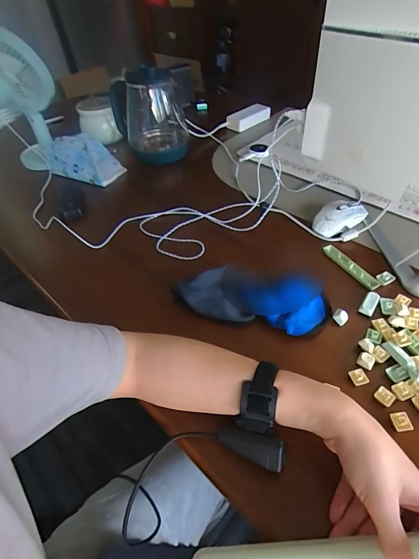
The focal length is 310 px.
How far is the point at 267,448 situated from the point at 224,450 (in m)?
0.059

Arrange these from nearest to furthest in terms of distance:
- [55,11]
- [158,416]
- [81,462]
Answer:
[158,416]
[81,462]
[55,11]

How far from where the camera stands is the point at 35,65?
0.656 metres

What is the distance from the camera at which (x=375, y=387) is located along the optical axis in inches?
14.94

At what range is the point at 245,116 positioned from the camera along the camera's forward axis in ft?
3.051

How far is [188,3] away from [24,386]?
213.6 cm

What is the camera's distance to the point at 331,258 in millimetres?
534

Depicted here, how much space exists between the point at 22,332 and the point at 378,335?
0.421 meters

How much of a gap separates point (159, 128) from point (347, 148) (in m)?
0.537

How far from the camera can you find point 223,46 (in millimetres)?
2107

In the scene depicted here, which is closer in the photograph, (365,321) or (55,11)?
(365,321)

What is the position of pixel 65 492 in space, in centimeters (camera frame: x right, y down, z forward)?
(-47.6, 70.1, 102.2)

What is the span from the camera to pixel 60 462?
1065 mm

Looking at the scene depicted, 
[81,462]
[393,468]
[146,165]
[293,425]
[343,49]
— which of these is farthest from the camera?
[81,462]

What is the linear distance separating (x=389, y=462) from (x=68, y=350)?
0.299 m

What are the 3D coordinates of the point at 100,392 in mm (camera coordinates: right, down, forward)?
(-112, 116, 317)

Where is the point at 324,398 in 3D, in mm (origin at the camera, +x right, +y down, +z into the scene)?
(107, 112, 290)

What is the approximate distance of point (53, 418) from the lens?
29.3cm

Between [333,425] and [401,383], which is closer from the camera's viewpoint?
[333,425]

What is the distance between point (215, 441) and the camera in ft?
1.148

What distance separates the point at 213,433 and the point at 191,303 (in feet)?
0.608

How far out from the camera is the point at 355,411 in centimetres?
28.3

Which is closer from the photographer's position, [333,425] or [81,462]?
[333,425]
